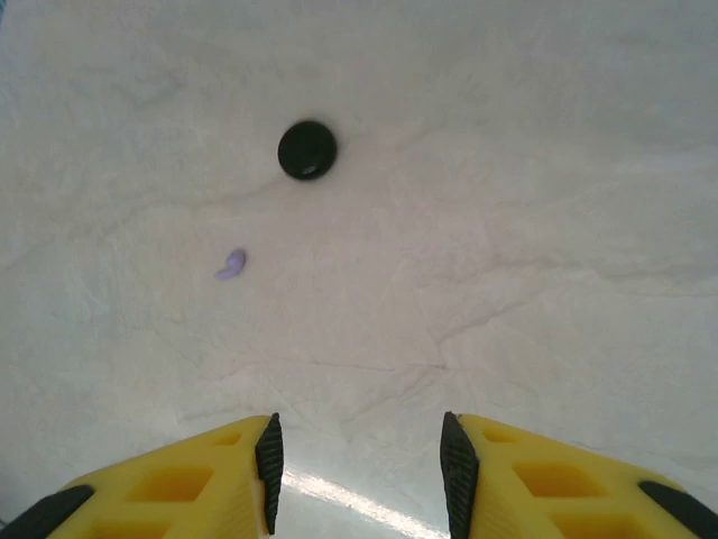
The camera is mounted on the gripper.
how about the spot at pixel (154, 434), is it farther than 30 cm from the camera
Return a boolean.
True
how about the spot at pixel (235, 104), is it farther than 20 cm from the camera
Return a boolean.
True
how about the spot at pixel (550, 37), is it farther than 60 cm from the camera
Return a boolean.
False
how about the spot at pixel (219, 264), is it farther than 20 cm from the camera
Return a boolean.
True
